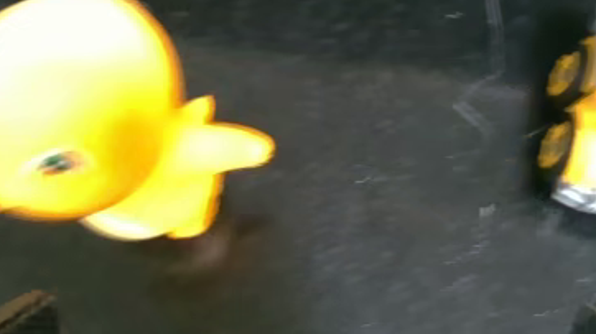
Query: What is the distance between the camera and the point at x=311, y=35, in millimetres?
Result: roughly 312 millimetres
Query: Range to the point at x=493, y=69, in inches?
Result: roughly 11.9 inches
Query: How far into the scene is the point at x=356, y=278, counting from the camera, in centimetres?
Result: roughly 25.6 centimetres
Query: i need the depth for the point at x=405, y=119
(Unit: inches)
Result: roughly 11.4 inches
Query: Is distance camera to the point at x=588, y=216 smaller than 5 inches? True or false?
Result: false
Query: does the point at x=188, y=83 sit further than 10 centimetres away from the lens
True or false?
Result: true
